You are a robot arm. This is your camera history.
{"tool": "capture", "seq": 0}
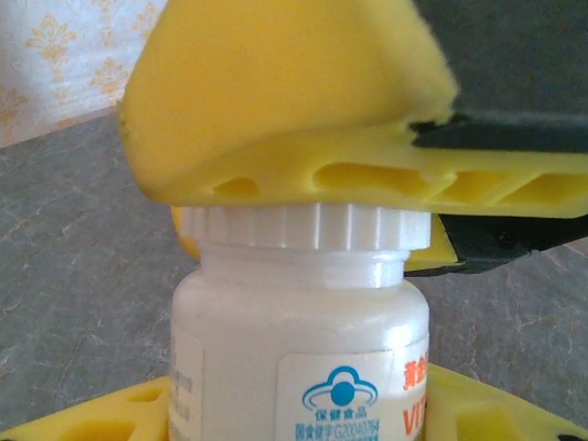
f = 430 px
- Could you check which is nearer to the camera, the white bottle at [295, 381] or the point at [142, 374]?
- the white bottle at [295, 381]
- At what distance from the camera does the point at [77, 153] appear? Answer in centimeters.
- 49.9 centimeters
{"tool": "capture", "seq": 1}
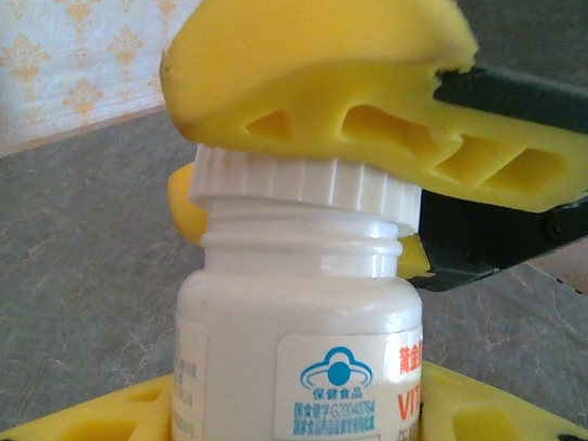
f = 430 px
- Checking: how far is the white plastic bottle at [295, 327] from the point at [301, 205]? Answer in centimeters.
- 1.7 centimeters
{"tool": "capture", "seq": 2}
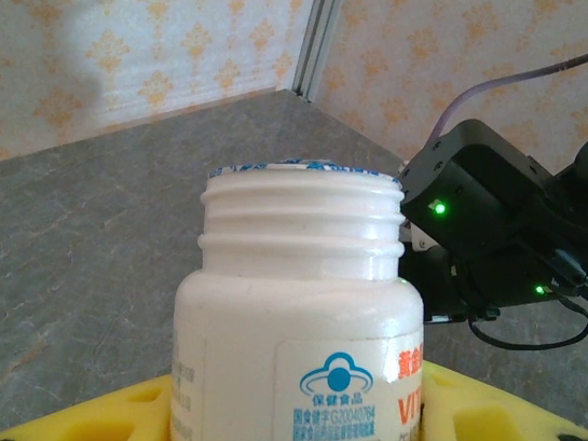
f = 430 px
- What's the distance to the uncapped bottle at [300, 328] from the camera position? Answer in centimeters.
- 5.7 centimeters
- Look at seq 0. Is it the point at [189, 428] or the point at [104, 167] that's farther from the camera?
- the point at [104, 167]
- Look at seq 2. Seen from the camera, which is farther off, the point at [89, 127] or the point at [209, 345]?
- the point at [89, 127]
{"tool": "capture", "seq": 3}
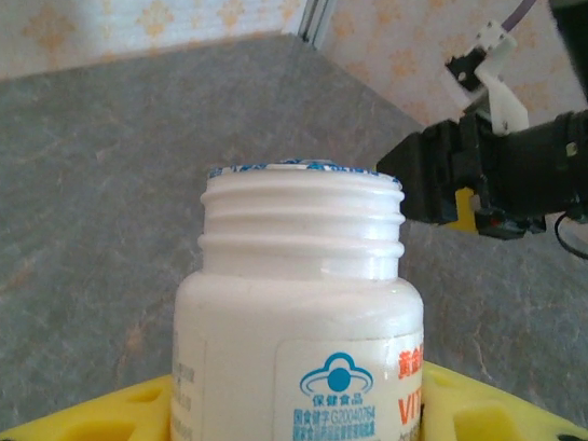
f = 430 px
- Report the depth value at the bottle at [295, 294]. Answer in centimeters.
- 6.0 centimeters
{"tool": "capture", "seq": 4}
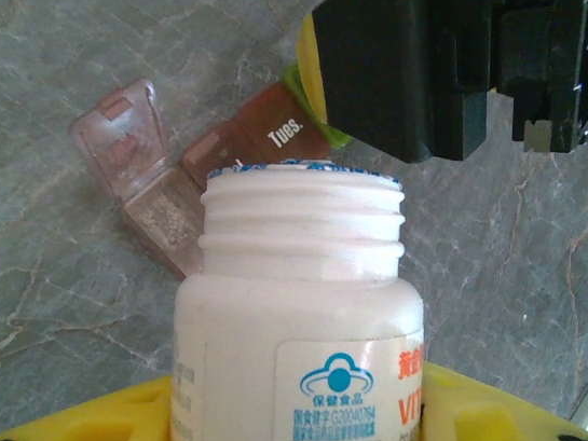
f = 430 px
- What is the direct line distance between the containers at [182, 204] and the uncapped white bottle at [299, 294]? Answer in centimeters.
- 10.6 centimeters
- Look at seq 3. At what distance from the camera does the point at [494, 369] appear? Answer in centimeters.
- 39.4 centimeters
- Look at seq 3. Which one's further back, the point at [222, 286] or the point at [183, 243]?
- the point at [183, 243]
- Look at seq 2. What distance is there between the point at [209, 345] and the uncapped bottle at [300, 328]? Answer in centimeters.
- 1.4 centimeters
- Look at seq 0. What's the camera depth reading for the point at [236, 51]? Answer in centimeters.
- 4.4 centimeters
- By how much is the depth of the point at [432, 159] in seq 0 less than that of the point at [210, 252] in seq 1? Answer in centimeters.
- 2.4 centimeters
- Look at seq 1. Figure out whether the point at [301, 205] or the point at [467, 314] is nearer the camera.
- the point at [301, 205]
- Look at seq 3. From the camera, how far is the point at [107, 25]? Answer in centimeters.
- 53.7 centimeters
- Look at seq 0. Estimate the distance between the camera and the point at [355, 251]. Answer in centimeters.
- 5.9 centimeters
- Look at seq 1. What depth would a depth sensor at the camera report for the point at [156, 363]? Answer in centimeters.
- 34.8 centimeters
